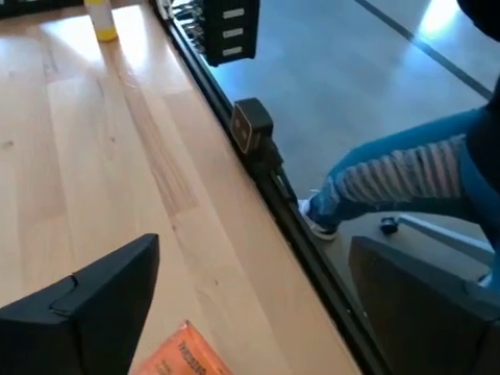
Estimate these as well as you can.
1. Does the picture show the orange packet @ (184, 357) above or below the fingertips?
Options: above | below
below
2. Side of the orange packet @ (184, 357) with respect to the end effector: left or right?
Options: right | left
left
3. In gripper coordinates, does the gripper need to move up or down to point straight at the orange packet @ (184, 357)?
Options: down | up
down
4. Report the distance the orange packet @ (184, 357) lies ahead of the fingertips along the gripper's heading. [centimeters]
2.1 cm.
